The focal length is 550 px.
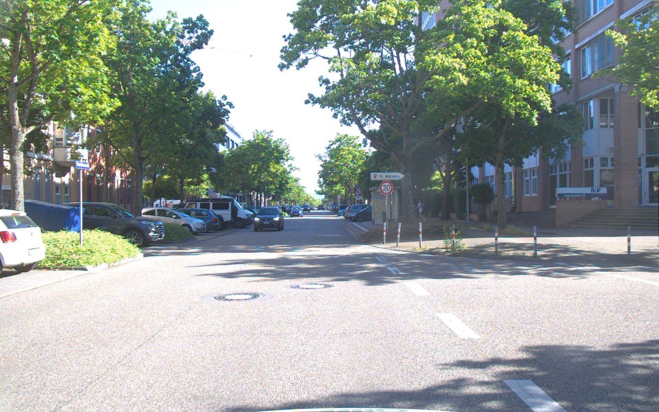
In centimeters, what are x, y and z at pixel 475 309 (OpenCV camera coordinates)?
(200, 144, 787)

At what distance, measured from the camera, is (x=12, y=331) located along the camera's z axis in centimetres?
701

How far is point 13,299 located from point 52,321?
112 inches

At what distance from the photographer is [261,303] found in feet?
28.2

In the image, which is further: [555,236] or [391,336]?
[555,236]

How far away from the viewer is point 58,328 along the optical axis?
23.3 feet

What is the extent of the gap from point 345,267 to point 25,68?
11620 mm

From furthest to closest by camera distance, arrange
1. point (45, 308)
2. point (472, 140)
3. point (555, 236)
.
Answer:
point (472, 140), point (555, 236), point (45, 308)

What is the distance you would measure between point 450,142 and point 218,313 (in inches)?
1237

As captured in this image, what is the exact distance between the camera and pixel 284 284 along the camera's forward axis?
1068 cm

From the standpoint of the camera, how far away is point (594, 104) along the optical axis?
34.8 m

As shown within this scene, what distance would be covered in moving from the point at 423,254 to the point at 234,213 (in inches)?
845

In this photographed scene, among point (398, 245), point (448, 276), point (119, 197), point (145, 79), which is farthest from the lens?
point (119, 197)

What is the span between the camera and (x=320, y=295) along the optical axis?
9.12 meters

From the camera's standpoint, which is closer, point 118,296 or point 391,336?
point 391,336

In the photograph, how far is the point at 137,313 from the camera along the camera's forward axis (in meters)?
7.97

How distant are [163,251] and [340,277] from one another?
10783 millimetres

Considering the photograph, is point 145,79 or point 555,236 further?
point 145,79

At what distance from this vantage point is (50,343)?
628cm

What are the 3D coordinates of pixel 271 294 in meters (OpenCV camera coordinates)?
(-1.08, 1.49, 9.46)

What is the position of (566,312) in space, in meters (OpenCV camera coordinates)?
(3.18, 1.44, 7.62)

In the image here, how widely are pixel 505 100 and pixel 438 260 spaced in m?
10.0

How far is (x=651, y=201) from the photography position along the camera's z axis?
34390 millimetres
